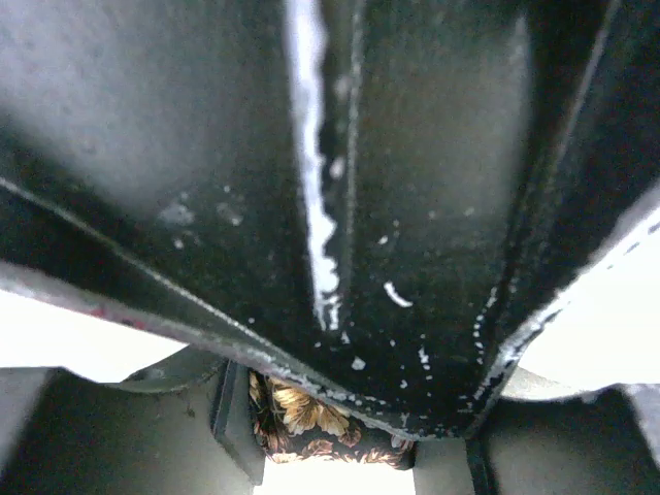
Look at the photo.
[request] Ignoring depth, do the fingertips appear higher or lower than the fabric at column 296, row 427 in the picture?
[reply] The fingertips are higher in the picture.
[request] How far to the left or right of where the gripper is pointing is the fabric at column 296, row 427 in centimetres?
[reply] Just about 1.1 centimeters left.
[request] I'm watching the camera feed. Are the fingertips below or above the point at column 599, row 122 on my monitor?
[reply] The fingertips appear below the point at column 599, row 122 in the photo.
